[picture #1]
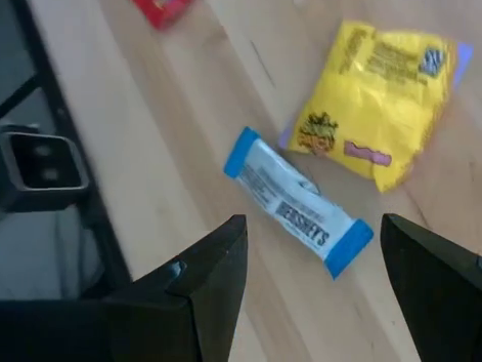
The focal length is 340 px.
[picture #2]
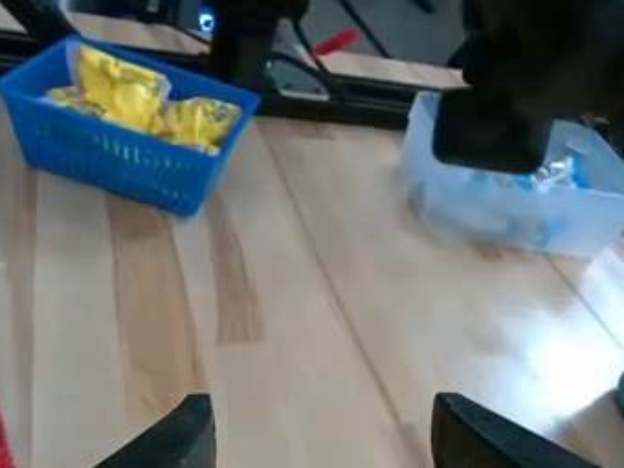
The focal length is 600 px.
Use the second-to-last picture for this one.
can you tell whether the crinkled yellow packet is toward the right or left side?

right

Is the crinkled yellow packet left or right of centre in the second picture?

left

